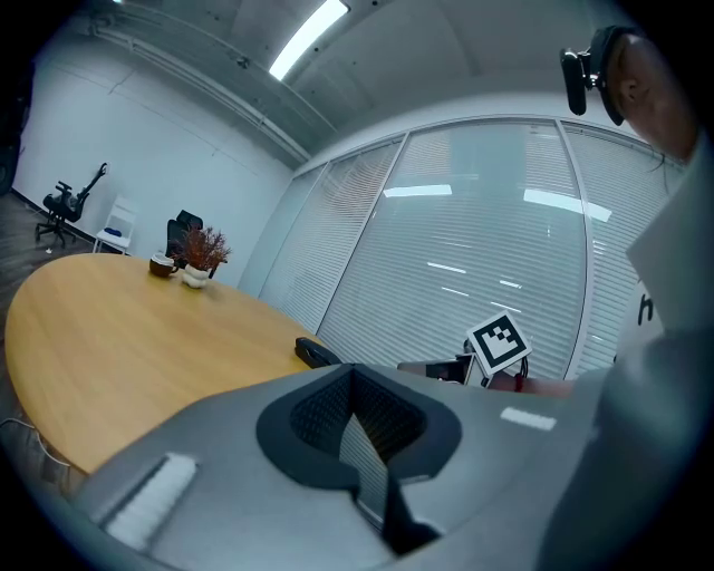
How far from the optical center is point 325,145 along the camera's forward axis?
2273 mm

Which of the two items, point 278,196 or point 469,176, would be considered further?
point 278,196

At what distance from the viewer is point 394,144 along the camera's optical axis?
4.052 ft

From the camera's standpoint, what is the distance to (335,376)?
0.091m

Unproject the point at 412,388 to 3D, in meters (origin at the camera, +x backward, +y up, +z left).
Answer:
(-0.073, -0.052, -0.027)

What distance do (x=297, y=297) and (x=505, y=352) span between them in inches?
50.46

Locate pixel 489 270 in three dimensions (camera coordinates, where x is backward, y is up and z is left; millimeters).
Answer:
(-578, 53, -535)

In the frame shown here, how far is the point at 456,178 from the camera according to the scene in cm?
77.9

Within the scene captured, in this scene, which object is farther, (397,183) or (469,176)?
(397,183)

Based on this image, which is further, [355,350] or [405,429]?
[355,350]

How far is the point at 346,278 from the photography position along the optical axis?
1020 millimetres

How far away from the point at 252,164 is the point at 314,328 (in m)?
2.992

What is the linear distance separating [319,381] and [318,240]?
138.4 cm

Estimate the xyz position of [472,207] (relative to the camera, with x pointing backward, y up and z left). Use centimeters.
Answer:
(-68.8, 37.0, -56.4)

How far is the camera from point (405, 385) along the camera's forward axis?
0.077m

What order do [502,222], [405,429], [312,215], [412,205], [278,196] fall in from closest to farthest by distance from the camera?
[405,429], [502,222], [412,205], [312,215], [278,196]

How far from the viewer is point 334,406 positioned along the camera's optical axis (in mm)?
82

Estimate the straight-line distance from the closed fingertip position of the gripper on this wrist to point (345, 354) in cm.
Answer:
80.2

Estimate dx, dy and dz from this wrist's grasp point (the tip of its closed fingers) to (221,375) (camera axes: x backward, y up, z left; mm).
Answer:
(-143, -126, 272)

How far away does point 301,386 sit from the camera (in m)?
0.076

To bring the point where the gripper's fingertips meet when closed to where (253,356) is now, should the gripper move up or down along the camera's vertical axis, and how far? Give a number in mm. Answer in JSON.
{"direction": "down", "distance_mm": 135}

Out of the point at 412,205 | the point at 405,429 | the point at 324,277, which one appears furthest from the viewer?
the point at 324,277

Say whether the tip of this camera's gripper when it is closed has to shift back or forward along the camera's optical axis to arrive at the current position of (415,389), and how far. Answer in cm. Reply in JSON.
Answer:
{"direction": "back", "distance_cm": 3.9}

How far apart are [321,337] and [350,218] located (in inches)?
33.92

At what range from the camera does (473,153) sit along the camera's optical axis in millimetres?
753

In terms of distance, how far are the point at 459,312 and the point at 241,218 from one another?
10.145 feet

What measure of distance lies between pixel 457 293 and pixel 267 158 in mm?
3474
